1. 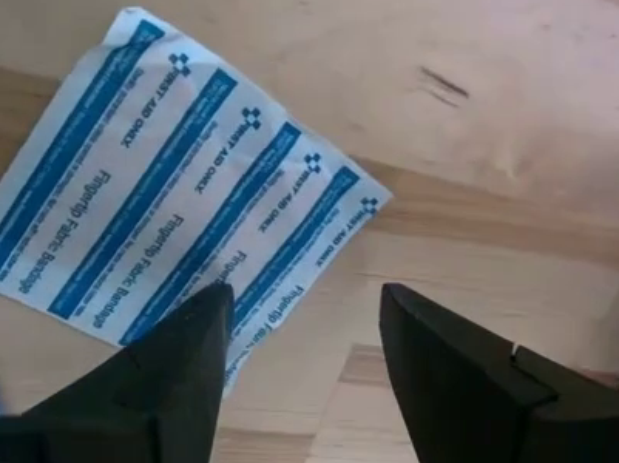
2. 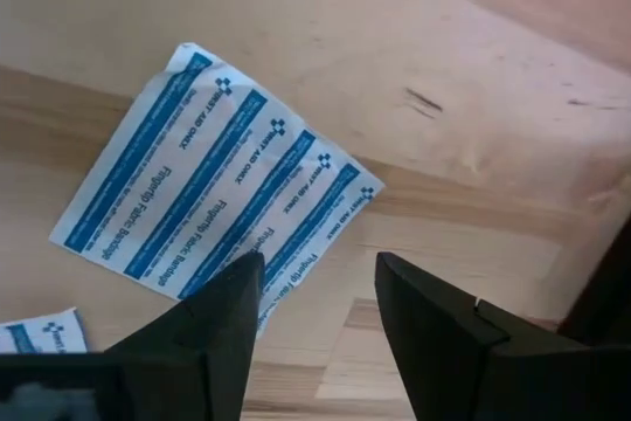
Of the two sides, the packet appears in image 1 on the left.
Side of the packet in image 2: left.
